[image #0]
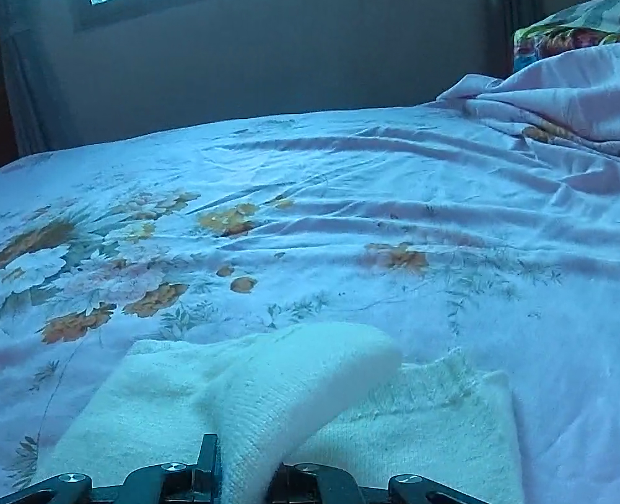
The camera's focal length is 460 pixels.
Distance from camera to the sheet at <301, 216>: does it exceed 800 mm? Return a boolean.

false

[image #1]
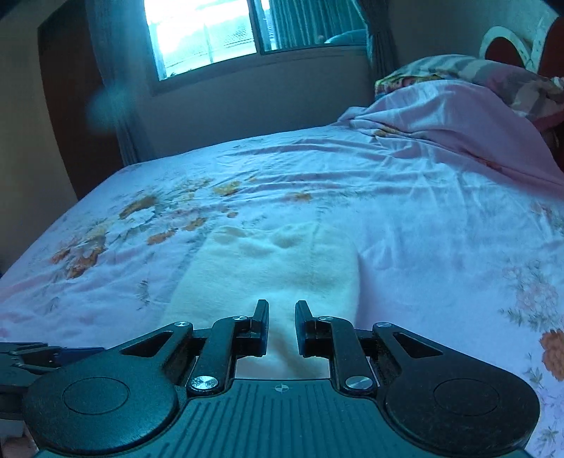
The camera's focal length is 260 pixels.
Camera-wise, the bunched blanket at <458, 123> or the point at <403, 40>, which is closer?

Comparing the bunched blanket at <458, 123> and the point at <403, 40>, the smaller distance from the camera belongs to the bunched blanket at <458, 123>.

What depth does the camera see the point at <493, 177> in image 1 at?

Measured from the camera, the point at <493, 177> in image 1 is 423 mm away.

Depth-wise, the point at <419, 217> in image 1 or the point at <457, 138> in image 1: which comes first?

From the camera's viewpoint, the closer of the point at <419, 217> in image 1 and the point at <457, 138> in image 1 is the point at <419, 217> in image 1.

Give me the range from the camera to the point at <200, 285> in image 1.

The distance between the lens and the point at <200, 285> in image 1 is 279 mm.

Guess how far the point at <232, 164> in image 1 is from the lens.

As far as I can tell, the point at <232, 164> in image 1 is 761 mm from the camera.

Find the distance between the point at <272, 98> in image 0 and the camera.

Looking through the camera, the point at <272, 98> in image 0 is about 1651 mm away.

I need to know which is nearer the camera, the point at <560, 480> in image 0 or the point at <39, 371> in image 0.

Of the point at <39, 371> in image 0 and the point at <560, 480> in image 0, the one nearer the lens is the point at <560, 480> in image 0.

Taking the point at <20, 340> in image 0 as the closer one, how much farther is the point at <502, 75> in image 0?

The distance from the camera to the point at <502, 75> in image 0 exceeds that to the point at <20, 340> in image 0 by 1182 mm.

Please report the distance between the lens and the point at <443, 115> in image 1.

The point at <443, 115> in image 1 is at a depth of 495 mm.

